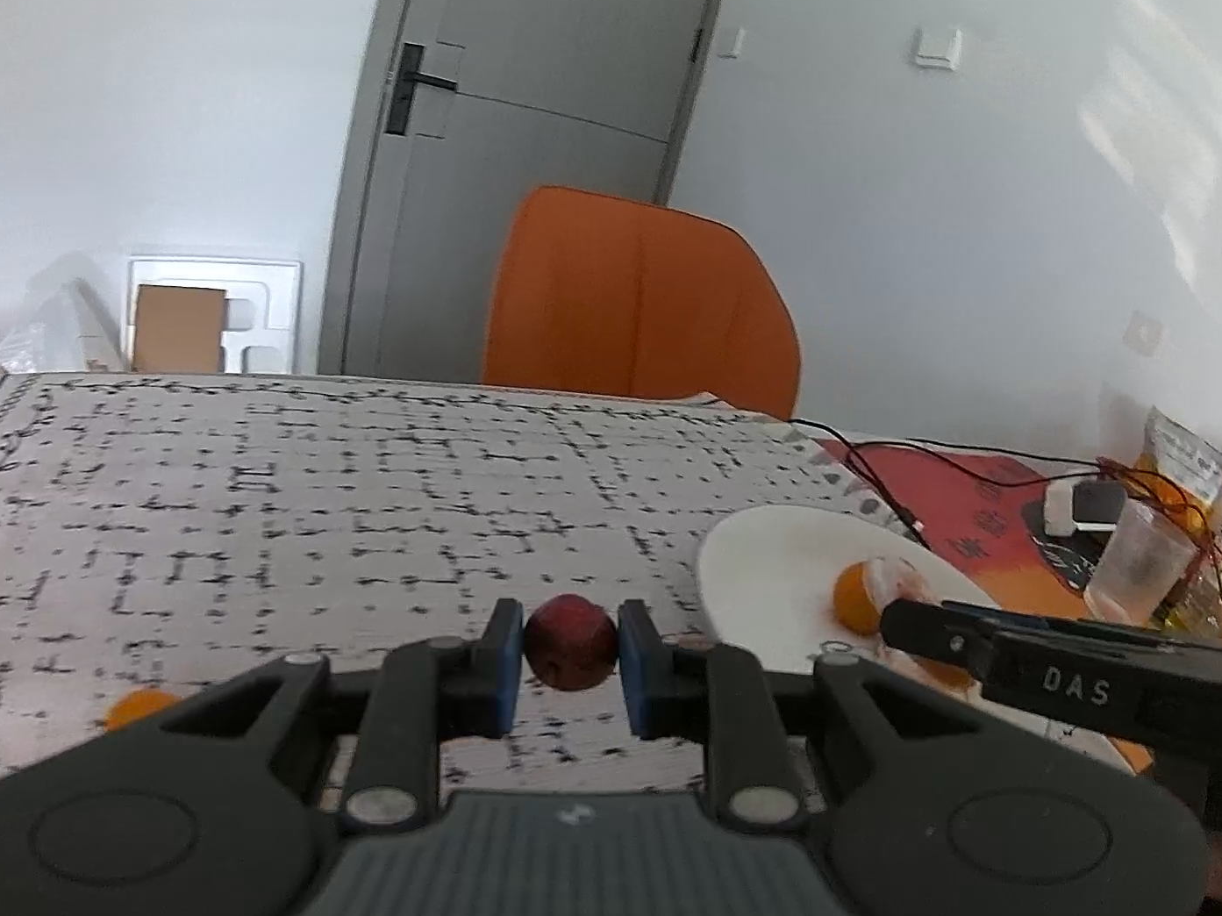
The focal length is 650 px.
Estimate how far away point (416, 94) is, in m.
1.391
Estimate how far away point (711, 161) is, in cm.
156.7
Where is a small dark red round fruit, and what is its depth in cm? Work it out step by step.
Position in the image: (568, 636)
Opposite edges: (571, 594), (571, 690)
Size in the image = 690 - 594 = 96 px
Real size ≈ 2.1 cm
Distance from the camera = focal length · real size / size in the image = 650 · 2.1 / 96 = 14.2 cm
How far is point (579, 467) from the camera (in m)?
0.431
